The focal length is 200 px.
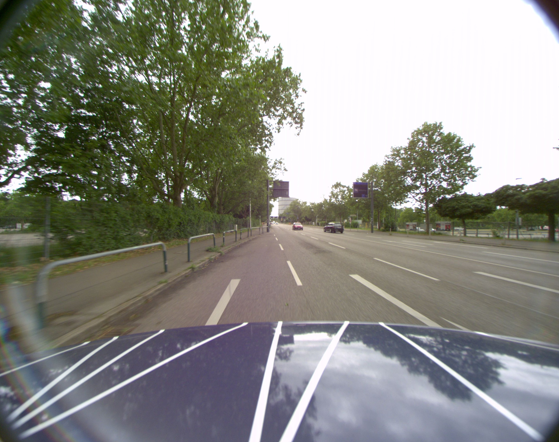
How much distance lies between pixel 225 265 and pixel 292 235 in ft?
46.7

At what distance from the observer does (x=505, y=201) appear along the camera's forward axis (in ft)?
50.0

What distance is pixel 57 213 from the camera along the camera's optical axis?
635 cm

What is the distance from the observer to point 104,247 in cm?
800

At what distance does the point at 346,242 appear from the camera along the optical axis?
552 inches

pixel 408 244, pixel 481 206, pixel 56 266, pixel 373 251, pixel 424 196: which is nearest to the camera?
pixel 56 266

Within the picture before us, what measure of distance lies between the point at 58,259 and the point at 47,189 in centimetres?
1194

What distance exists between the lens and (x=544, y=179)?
1499 centimetres

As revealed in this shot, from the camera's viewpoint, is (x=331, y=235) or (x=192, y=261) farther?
(x=331, y=235)

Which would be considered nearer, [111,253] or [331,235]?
[111,253]

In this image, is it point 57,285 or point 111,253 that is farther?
point 111,253

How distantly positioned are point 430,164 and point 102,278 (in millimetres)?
27241

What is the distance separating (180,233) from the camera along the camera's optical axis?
540 inches

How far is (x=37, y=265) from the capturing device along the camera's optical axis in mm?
6223

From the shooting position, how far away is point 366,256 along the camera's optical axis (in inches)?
341

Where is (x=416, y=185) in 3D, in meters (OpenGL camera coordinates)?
(17.33, 4.49, -24.83)

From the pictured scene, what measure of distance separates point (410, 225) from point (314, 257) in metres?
26.7

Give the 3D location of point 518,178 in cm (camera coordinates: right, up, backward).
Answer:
(2199, 390, -1798)

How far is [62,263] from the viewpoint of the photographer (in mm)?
6525

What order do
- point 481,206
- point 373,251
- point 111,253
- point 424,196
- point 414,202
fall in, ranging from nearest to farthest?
point 111,253
point 373,251
point 481,206
point 424,196
point 414,202

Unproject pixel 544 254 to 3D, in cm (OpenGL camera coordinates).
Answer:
(1340, -171, -983)

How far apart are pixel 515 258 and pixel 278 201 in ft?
166

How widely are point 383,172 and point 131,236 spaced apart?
96.8ft
